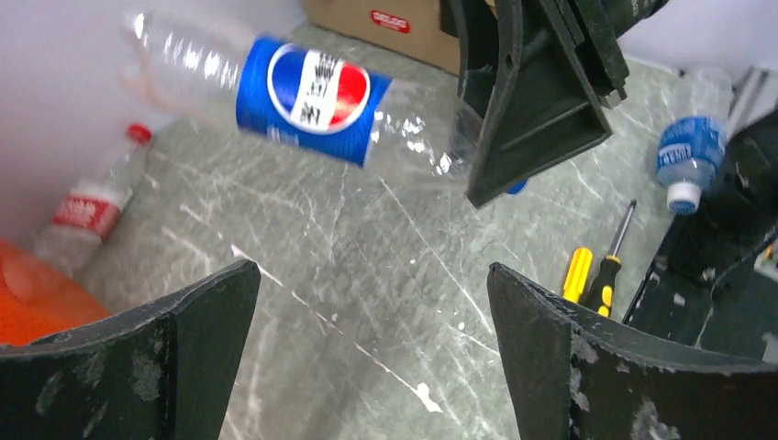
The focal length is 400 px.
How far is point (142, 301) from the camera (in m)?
0.49
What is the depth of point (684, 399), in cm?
5.1
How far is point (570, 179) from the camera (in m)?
0.51
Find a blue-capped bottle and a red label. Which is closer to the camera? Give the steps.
Blue-capped bottle: at (395, 126), depth ≈ 21.7 cm
Red label: at (84, 213), depth ≈ 50.9 cm
Depths: 21.7 < 50.9
Answer: blue-capped bottle
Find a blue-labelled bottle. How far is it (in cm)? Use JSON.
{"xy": [693, 142], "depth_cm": 45.4}
